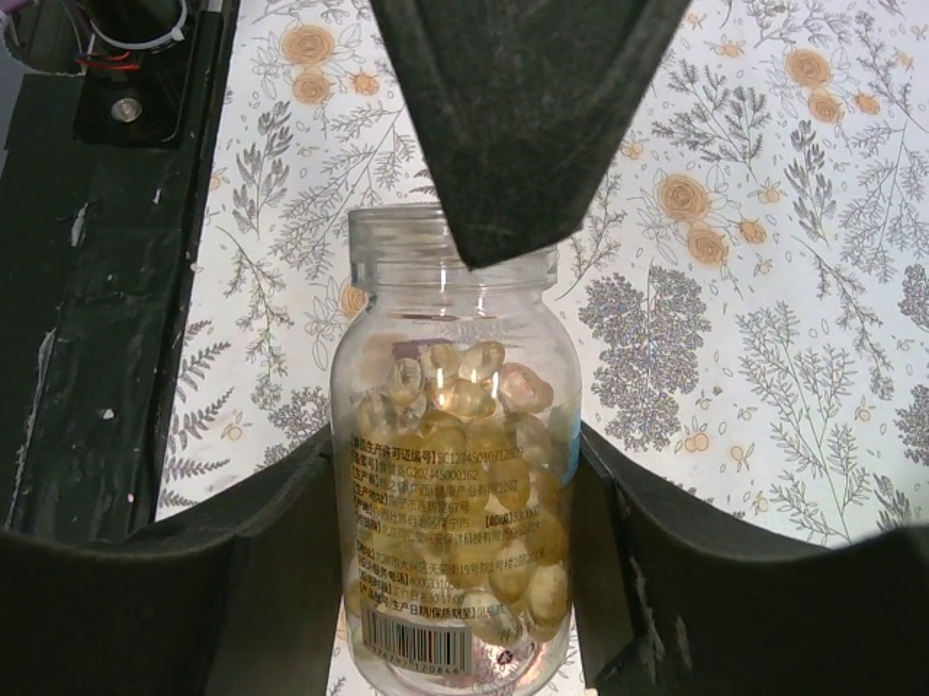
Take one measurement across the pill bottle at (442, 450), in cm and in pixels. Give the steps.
Actual size: about 4.7 cm
Endpoints: (334, 450), (576, 450)
Size in the image = 576 - 334 = 242 px
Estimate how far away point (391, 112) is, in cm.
41.5
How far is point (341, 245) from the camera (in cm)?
37.8
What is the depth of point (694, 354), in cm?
37.6
